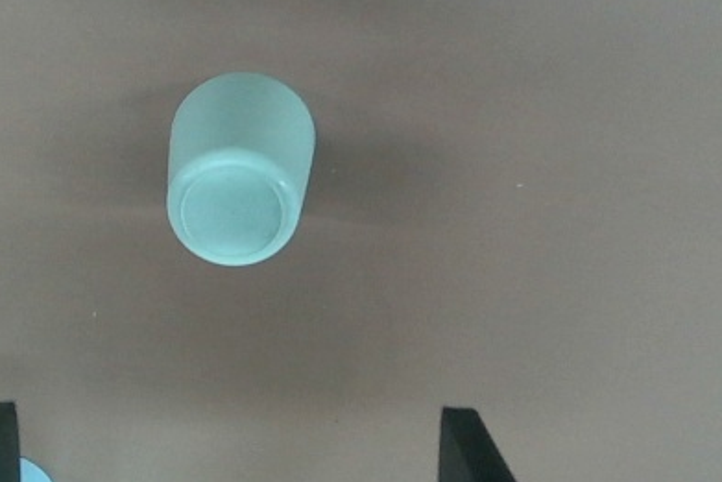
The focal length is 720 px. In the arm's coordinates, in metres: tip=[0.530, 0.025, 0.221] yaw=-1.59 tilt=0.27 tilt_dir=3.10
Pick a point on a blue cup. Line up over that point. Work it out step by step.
Blue cup: at (244, 132)
Spot straight below the gripper: (255, 174)
Offset right in the picture: about -0.004 m
Offset up in the picture: about 0.012 m
Picture right, in the arm's axes = (cos(yaw), sin(yaw)) = (cos(-1.59), sin(-1.59)) = (-0.019, -1.000)
Picture up, in the arm's axes = (-sin(yaw), cos(yaw)) = (1.000, -0.019)
Move = offset right * picture right + offset up * picture up = -0.004 * (-0.019, -1.000) + 0.012 * (1.000, -0.019) = (0.012, 0.004) m
Goal = tip + move = (0.530, 0.025) + (0.012, 0.004) = (0.542, 0.029) m
Distance to move = sqrt(0.012^2 + 0.004^2) = 0.013 m
Lined up before moving (within 0.02 m)? 0.013 < 0.02, so yes
